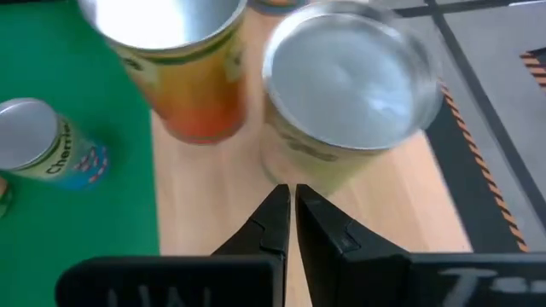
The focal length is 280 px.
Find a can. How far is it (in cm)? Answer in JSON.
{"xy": [48, 153], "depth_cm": 24.3}
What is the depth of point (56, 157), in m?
0.253
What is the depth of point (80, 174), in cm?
29.2
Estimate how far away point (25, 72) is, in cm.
37.1
